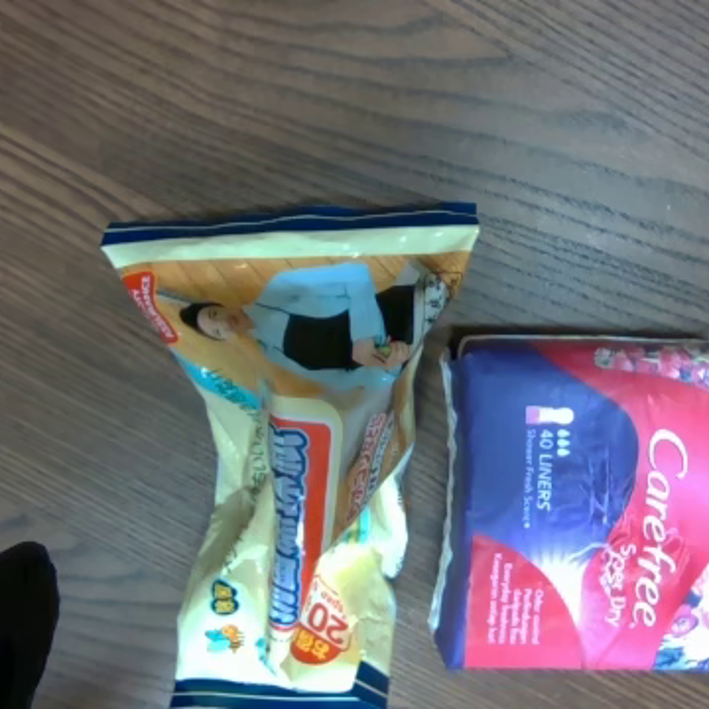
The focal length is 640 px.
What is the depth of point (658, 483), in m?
0.23
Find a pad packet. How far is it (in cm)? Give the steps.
Location: (619, 434)
Endpoints: (604, 669), (617, 342)
Size in the image = √((617 − 604)² + (669 − 342)²) = 327 px
Physical size ≈ 12.7 cm
Distance from the camera = focal length × physical size ÷ size in the image = 640 × 12.7 ÷ 327 = 24.9 cm
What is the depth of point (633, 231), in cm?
27.1
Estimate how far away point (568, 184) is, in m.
0.27
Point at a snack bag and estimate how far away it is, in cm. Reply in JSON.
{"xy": [290, 302], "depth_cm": 21.8}
